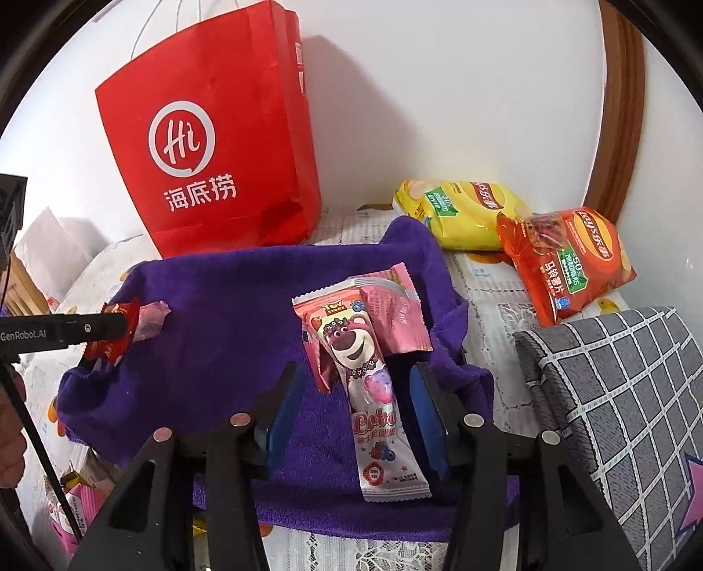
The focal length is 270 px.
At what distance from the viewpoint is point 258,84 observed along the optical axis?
16.1 cm

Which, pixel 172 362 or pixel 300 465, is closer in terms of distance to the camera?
pixel 300 465

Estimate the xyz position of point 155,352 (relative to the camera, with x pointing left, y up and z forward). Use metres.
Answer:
(0.185, -0.049, 0.193)

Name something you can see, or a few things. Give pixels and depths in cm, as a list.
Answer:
- long pink lollipop packet [373, 395]: 12.4 cm
- yellow chip bag [461, 215]: 24.9 cm
- orange chip bag [567, 264]: 19.0 cm

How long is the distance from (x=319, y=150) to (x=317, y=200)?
7.0cm

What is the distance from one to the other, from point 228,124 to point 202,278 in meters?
0.152

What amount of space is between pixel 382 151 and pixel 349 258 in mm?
186

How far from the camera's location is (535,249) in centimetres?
20.3

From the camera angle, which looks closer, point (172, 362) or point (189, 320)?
point (172, 362)

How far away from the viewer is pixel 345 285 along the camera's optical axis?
0.515 ft

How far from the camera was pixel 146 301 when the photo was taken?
0.233 metres

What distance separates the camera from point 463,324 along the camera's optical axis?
159 mm

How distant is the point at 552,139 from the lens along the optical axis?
27.5cm

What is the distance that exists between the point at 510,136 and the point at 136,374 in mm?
518

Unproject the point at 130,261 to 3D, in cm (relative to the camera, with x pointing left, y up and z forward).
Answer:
(37.0, 5.9, 32.0)

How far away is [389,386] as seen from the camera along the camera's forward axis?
0.411 feet

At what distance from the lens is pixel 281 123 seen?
0.635ft
